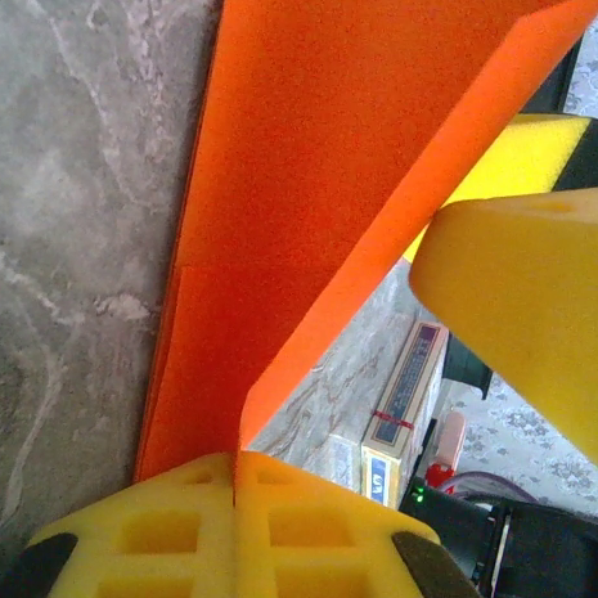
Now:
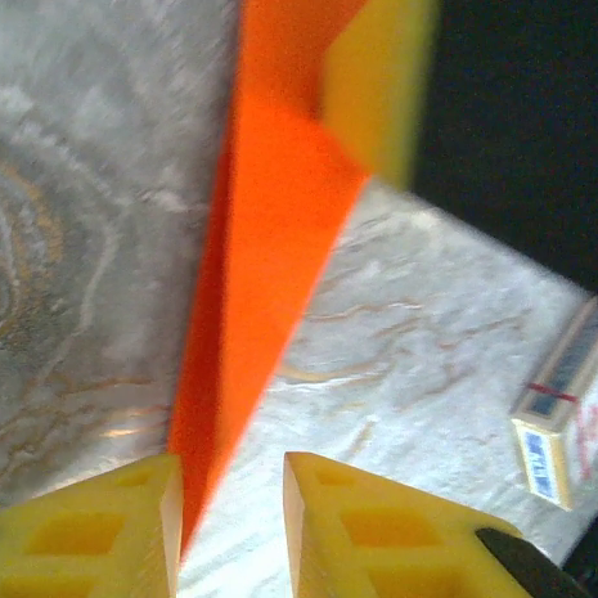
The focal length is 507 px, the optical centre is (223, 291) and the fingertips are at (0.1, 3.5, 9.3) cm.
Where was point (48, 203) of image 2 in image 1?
out of view
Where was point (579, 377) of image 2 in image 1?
[413, 403]
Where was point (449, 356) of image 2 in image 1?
[333, 408]
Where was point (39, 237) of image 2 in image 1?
out of view
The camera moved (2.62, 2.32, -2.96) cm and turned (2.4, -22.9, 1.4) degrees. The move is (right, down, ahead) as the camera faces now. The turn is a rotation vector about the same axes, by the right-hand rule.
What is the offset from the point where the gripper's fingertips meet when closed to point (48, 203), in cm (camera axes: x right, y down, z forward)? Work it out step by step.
Same point in image 1: out of view, so can't triangulate
Depth ≈ 8.7 cm
Right of the camera = (x - centre x) × depth / focal length = (48 - 223) × 8.7 / 507 = -3.0 cm
Down from the camera = (y - centre y) × depth / focal length = (203 - 291) × 8.7 / 507 = -1.5 cm
From the fingertips = (right, down, depth) - fingertips = (-3.0, -1.5, 8.7) - (0.1, 3.5, 9.3) = (-3.1, -5.0, -0.6) cm
If I closed now, would that point be between the fingertips? no
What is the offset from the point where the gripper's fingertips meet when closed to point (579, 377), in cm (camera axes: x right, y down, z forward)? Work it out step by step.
Same point in image 1: (413, 403)
Lens distortion: small
With the camera's turn undone = (413, 403) rotated by (-2.4, 22.9, -1.4) degrees = (712, 453)
Parallax in x = 712 - 579 = 133 px
Pixels from centre = 712 - 223 = 489 px
Depth = (focal length × move right - pixels from centre × move ahead) / parallax = (507 × 2.62 - 489 × (-2.96)) / 133 = (1328.34 - (-1447.44)) / 133 = 2775.78 / 133 = 20.9 cm
Right of the camera ≈ 14.9 cm
Down from the camera ≈ 3.6 cm
From the fingertips = (right, down, depth) - fingertips = (14.9, 3.6, 20.9) - (0.1, 3.5, 9.3) = (14.8, 0.1, 11.6) cm
If I closed now, would that point be between the fingertips? no
